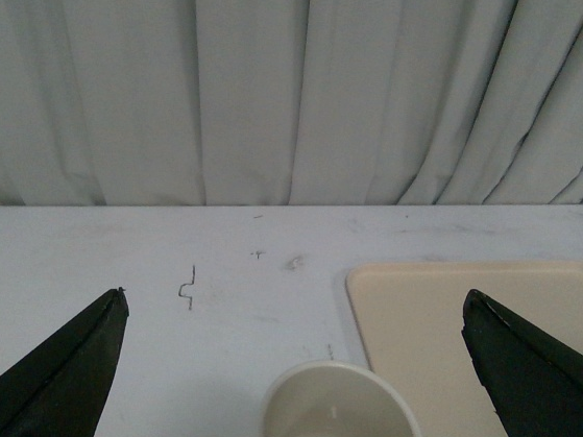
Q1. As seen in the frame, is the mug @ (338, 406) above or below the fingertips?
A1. In the frame, the mug @ (338, 406) is below the fingertips.

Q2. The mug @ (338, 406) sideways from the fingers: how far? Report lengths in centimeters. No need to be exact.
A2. It's 6 cm to the right.

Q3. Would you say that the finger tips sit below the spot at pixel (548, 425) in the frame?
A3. No.

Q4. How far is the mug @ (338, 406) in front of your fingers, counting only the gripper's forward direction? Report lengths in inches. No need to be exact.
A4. Estimated 4 in.

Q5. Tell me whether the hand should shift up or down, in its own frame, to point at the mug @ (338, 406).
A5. You'd move down.

